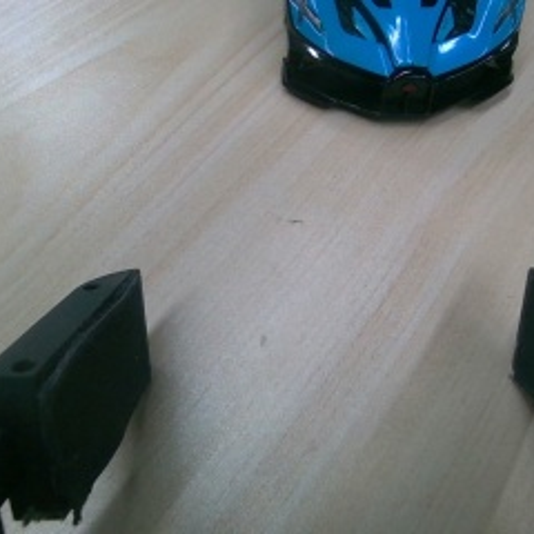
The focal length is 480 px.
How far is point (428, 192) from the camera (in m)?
0.128
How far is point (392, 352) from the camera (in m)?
0.107
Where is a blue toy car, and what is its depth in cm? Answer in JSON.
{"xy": [388, 58], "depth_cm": 12.8}
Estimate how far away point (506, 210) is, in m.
0.125
